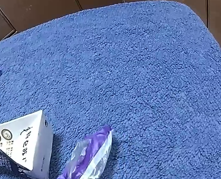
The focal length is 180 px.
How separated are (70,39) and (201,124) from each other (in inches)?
8.54

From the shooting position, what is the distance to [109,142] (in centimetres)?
12.0

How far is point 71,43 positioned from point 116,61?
89 millimetres

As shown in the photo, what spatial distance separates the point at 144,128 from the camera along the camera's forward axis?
0.474 ft

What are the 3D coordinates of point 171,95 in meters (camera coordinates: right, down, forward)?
(0.056, 0.003, 0.161)

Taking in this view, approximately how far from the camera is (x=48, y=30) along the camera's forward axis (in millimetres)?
316

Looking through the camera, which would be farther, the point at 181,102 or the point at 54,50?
the point at 54,50

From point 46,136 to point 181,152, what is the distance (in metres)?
0.11

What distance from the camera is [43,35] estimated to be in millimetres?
309

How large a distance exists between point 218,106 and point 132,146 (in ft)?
0.30

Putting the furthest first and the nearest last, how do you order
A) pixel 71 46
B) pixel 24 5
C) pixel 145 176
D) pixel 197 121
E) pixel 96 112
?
pixel 24 5
pixel 71 46
pixel 96 112
pixel 197 121
pixel 145 176

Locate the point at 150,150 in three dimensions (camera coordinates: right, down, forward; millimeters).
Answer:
(33, 44, 130)

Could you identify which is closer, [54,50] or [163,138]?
[163,138]

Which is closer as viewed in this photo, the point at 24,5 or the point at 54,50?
the point at 54,50

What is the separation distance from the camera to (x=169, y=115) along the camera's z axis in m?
0.15

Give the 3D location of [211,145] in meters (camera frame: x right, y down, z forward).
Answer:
(0.083, 0.036, 0.122)

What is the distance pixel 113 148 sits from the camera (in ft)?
0.45

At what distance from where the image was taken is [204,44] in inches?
8.03

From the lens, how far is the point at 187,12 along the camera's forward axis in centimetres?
26.2

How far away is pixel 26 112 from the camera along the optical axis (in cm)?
18.9

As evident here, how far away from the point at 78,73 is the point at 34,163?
125 mm

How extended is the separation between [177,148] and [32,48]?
0.890ft

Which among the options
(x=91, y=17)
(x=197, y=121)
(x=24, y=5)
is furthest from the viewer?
(x=24, y=5)
